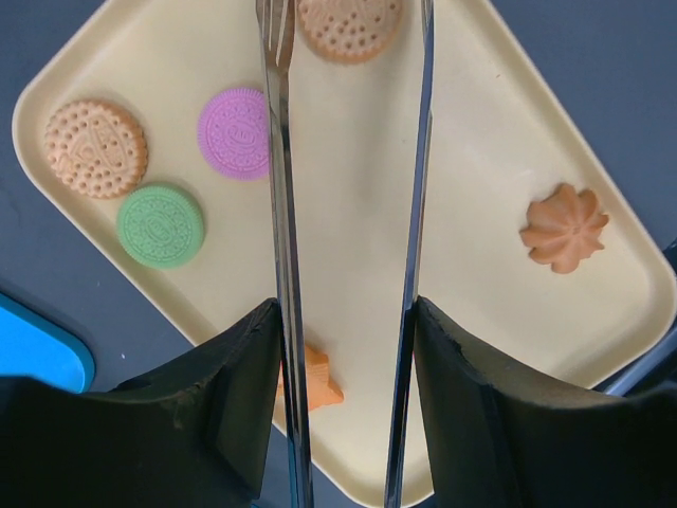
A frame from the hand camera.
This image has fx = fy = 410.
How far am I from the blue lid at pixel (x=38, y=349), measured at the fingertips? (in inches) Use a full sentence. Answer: The gap between the jaw tips and the blue lid at pixel (x=38, y=349) is about 7.9 inches.
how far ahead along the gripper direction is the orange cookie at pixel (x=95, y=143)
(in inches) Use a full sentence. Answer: Looking down the gripper's axis, the fingertips are behind the orange cookie at pixel (x=95, y=143) by 3.5 inches.
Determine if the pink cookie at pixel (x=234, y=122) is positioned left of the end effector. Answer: Yes
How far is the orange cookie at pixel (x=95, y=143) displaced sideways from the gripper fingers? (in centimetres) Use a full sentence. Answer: The arm's lateral step to align the jaws with the orange cookie at pixel (x=95, y=143) is 12.4 centimetres left.
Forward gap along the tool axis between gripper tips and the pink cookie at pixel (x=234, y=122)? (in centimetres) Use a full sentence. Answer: The approach depth from the fingertips to the pink cookie at pixel (x=234, y=122) is about 9.9 centimetres.
